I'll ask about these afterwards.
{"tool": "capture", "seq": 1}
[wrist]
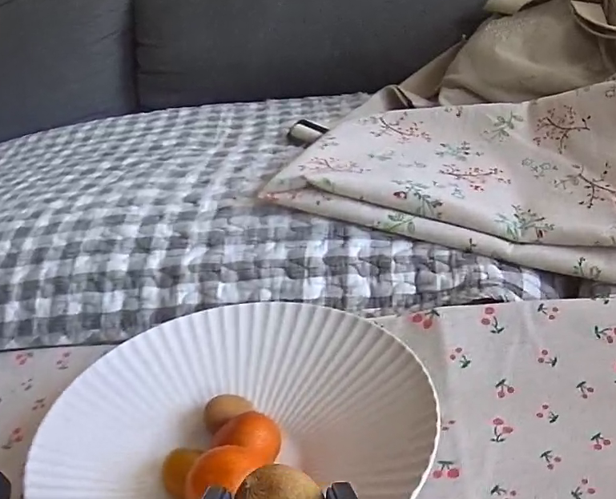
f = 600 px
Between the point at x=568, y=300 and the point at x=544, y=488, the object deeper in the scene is the point at x=568, y=300.
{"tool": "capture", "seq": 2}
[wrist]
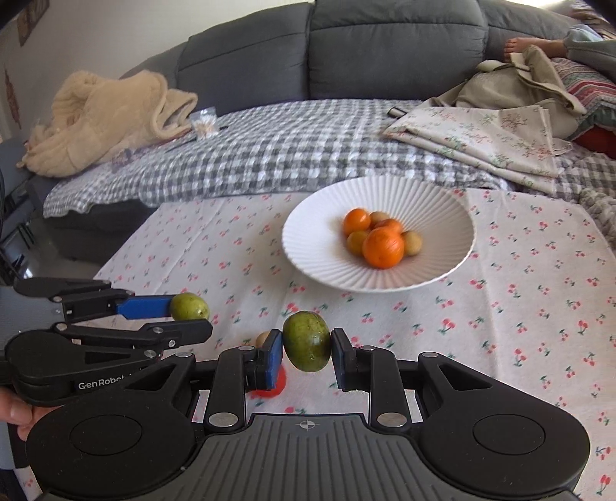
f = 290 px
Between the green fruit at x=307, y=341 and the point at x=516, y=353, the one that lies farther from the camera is the point at x=516, y=353.
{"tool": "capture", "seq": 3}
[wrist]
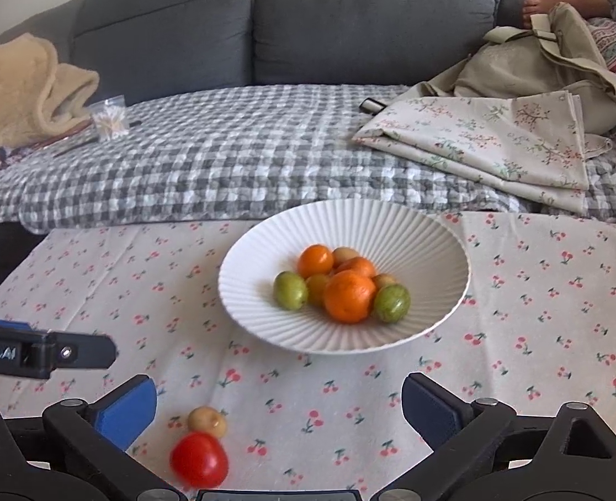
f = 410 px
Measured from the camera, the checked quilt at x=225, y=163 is 52.4cm away.
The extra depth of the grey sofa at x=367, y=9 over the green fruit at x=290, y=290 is 46.5cm.
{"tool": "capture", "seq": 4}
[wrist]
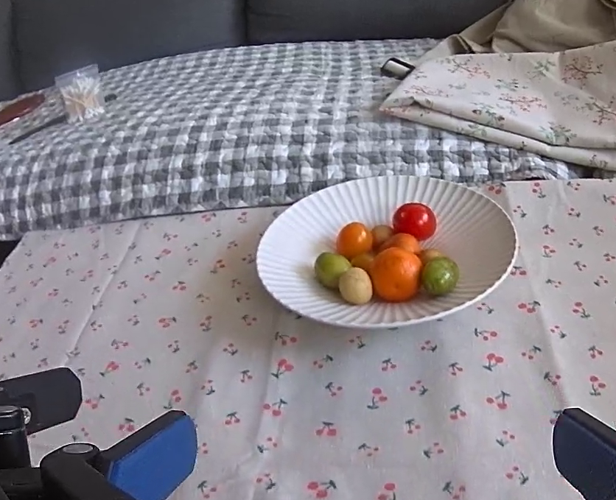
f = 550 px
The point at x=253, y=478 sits 32.5cm from the camera.
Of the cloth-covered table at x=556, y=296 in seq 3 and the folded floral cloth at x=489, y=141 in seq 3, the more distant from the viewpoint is the folded floral cloth.
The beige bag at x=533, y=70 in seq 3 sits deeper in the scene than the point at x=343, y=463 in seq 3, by 35.2cm.
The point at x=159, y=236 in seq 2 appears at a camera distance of 46.6cm.
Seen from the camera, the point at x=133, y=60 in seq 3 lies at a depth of 96.2cm.
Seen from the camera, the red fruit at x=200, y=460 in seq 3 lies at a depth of 22.0cm.
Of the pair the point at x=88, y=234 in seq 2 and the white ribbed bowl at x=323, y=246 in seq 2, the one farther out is the point at x=88, y=234 in seq 2.
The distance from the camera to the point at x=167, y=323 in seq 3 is 36.5cm.
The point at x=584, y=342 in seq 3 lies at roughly 27.9cm from the camera.
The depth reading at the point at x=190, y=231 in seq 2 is 45.3cm.
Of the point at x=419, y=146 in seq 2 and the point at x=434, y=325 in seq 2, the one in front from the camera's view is the point at x=434, y=325 in seq 2.
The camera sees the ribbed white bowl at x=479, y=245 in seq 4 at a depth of 44.6cm.
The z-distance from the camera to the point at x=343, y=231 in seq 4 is 47.1cm.
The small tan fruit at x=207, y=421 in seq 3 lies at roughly 25.1cm from the camera.
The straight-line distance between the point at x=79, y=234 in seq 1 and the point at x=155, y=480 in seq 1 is 25.6cm.
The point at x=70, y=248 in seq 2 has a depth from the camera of 107.3cm.
